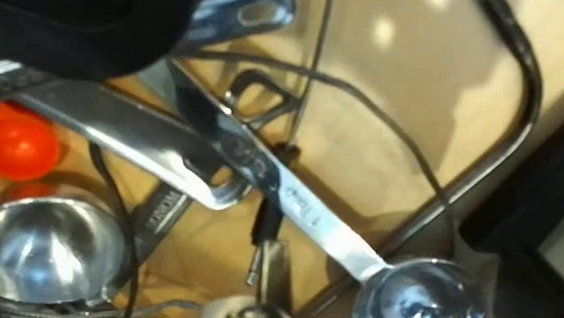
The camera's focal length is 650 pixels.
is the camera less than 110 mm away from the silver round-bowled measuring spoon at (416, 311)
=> No
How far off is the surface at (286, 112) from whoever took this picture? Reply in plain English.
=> Somewhere near 168 mm.
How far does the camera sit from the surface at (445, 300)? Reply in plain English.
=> About 195 mm.
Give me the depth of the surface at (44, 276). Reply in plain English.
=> That's 176 mm.
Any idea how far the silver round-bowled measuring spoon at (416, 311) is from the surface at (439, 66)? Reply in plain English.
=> Close to 77 mm.
